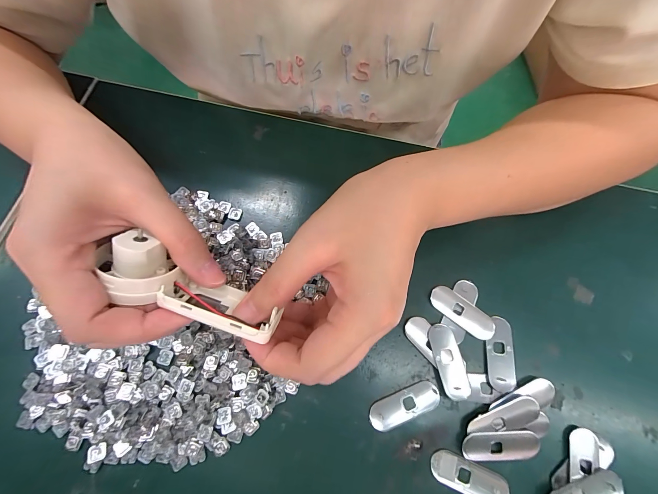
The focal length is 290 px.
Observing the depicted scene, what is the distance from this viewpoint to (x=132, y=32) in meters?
0.215

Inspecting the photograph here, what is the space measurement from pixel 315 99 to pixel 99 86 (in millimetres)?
216

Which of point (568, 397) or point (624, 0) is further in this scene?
point (568, 397)

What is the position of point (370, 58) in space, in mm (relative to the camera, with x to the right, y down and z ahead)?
(30, -136, 207)

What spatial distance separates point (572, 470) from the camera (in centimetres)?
18.7

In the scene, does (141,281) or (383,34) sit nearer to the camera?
(141,281)

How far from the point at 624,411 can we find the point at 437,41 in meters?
0.283

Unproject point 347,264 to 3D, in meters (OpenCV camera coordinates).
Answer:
(0.008, 0.008, 0.128)

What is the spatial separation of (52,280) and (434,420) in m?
0.229

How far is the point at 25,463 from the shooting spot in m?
0.190

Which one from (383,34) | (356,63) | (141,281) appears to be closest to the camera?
(141,281)

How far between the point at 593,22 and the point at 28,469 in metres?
0.440

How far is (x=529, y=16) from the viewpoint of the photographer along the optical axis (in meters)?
0.174

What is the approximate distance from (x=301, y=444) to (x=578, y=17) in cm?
31.2

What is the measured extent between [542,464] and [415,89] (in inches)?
10.89

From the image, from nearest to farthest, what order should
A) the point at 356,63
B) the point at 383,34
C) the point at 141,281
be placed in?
1. the point at 141,281
2. the point at 383,34
3. the point at 356,63

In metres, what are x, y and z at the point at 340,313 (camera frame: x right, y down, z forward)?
(0.005, 0.029, 0.127)

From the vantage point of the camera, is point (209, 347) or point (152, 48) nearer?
point (209, 347)

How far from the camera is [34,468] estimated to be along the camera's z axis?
18.9 cm

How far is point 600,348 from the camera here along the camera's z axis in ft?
0.697

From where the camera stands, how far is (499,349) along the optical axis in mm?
212

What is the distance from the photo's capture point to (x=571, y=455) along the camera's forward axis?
0.191 m

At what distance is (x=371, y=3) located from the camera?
0.182 m
